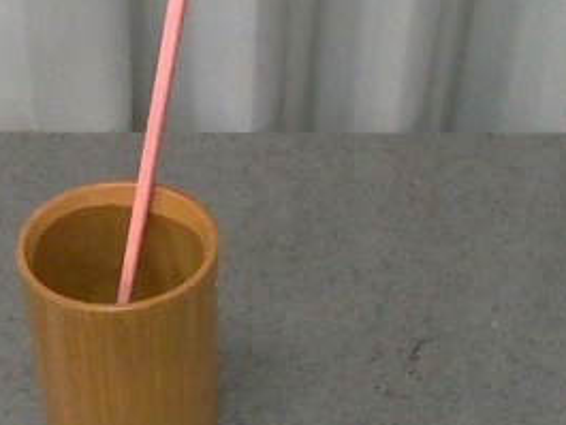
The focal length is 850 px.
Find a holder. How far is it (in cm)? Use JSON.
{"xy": [124, 349], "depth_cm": 32.4}
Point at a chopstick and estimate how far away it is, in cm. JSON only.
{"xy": [152, 133], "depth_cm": 36.9}
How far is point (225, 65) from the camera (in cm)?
64.1
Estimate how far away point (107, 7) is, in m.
0.61
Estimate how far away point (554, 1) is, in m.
0.63
